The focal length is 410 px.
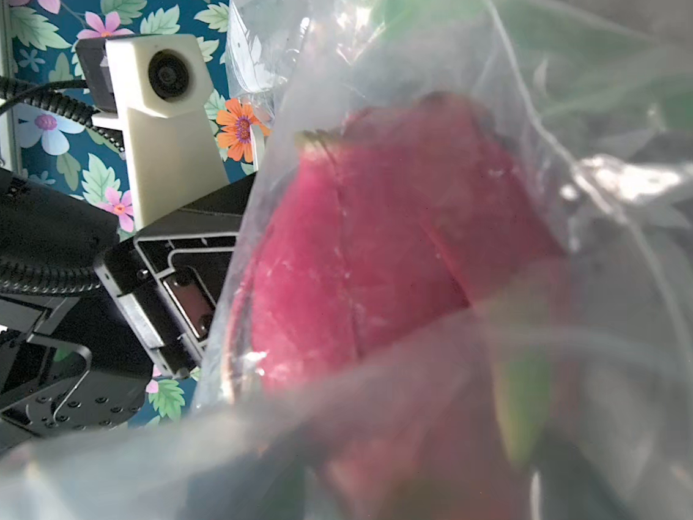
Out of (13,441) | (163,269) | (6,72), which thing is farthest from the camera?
(6,72)

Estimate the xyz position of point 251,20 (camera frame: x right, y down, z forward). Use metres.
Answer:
(-0.075, -0.183, 0.333)

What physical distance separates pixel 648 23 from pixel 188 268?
174 millimetres

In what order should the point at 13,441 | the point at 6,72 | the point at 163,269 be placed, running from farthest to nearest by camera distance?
the point at 6,72 → the point at 13,441 → the point at 163,269

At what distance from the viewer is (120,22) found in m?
0.65

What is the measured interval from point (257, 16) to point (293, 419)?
0.33 m

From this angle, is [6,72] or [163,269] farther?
[6,72]

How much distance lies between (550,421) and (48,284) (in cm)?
23.2

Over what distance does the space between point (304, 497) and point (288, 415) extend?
0.01 m

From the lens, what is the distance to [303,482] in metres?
0.08

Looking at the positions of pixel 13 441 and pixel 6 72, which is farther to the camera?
pixel 6 72

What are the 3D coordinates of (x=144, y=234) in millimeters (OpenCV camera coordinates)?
(-80, -11, 182)

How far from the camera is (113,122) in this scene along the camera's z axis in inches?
7.51

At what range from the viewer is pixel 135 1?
0.65 meters

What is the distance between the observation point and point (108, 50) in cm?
17.5

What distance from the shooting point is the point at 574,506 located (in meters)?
0.08

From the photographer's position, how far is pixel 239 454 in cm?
8.9

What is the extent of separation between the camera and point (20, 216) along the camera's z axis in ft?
0.76

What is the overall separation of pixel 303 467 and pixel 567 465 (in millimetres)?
50

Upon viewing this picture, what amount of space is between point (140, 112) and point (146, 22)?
595 millimetres

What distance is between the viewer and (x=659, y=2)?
0.261ft

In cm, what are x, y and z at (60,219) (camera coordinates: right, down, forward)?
(-14.8, -2.2, 24.3)
